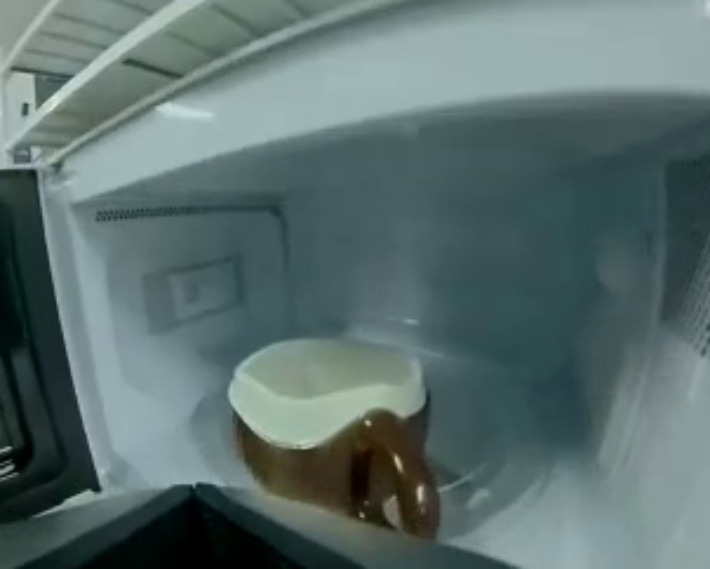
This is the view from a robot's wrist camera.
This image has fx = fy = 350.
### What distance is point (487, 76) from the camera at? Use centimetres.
about 8.4cm

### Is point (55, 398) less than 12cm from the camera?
nope

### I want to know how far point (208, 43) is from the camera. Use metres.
about 0.905m

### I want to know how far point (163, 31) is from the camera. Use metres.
about 0.729m

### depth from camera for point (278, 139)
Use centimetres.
about 10.8cm

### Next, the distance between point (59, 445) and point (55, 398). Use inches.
about 1.4in

